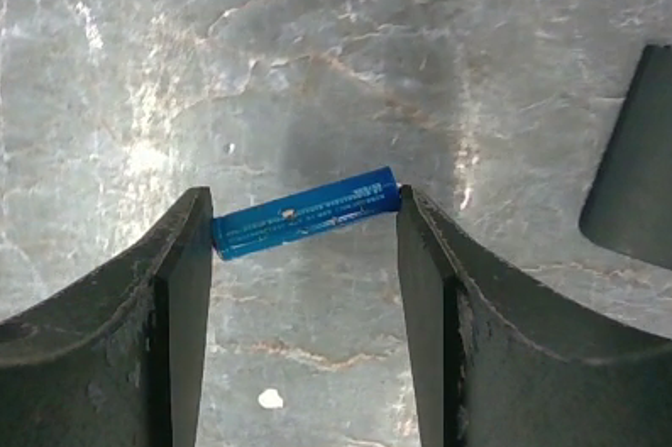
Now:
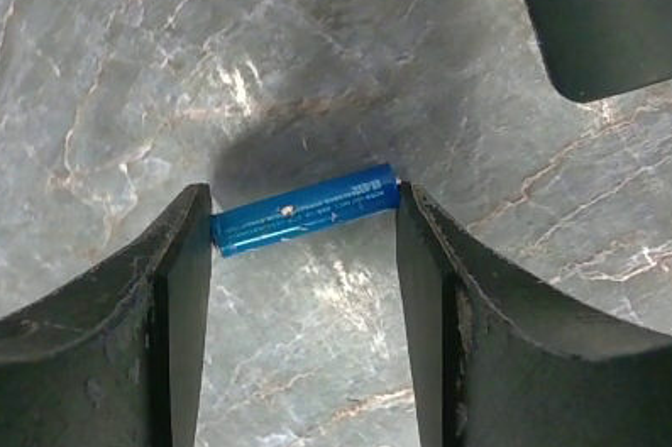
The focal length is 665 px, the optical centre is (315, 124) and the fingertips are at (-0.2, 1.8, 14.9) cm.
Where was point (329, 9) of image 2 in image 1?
[480, 67]
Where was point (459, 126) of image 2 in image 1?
[503, 203]
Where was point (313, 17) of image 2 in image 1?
[466, 64]
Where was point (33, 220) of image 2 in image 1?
[154, 49]
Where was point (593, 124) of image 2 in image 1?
[584, 261]
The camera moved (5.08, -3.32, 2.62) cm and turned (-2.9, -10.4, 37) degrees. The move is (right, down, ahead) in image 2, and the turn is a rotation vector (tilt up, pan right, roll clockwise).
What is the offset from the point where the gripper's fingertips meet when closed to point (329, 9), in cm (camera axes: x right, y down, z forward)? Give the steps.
Same point in image 1: (480, 67)
Lens distortion: small
With the camera's turn undone = (480, 67) rotated by (2.9, 10.4, -37) degrees = (524, -102)
Parallax in x = 524 - 329 = 195 px
Pixels from centre = 524 - 315 = 209 px
Depth = (focal length · move right - pixels from centre · move ahead) / parallax = (665 · 5.08 - 209 · 2.62) / 195 = (3378.2 - 547.58) / 195 = 2830.62 / 195 = 14.5 cm
Right of the camera = (x - centre x) · depth / focal length = (329 - 315) · 14.5 / 665 = 0.3 cm
Down from the camera = (y - centre y) · depth / focal length = (9 - 124) · 14.5 / 665 = -2.5 cm
From the fingertips = (right, down, depth) - fingertips = (0.3, -2.5, 14.5) - (-0.2, 1.8, 14.9) = (0.5, -4.3, -0.4) cm
Between the fingers? no
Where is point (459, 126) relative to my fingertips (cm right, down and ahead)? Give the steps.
Same point in image 1: (503, 203)
Lens distortion: small
With the camera's turn undone = (503, 203) rotated by (2.9, 10.4, -37) degrees = (634, -2)
Parallax in x = 634 - 459 = 175 px
Pixels from centre = 634 - 315 = 319 px
Depth = (focal length · move right - pixels from centre · move ahead) / parallax = (665 · 5.08 - 319 · 2.62) / 175 = (3378.2 - 835.78) / 175 = 2542.42 / 175 = 14.5 cm
Right of the camera = (x - centre x) · depth / focal length = (459 - 315) · 14.5 / 665 = 3.1 cm
Down from the camera = (y - centre y) · depth / focal length = (126 - 124) · 14.5 / 665 = 0.0 cm
From the fingertips = (right, down, depth) - fingertips = (3.1, 0.0, 14.5) - (-0.2, 1.8, 14.9) = (3.3, -1.8, -0.4) cm
Between the fingers? maybe
